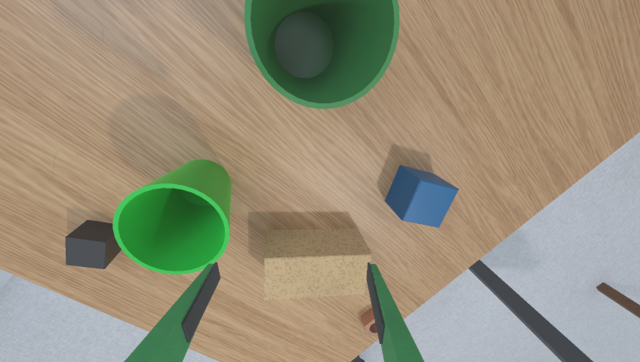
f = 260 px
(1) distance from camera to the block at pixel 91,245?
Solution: From the viewpoint of this photo, the block at pixel 91,245 is 22.5 cm away.
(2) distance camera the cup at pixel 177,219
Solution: The cup at pixel 177,219 appears at a camera distance of 22.6 cm.
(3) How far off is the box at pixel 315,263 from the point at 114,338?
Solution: As the crow flies, the point at 114,338 to the box at pixel 315,263 is 174.3 cm.
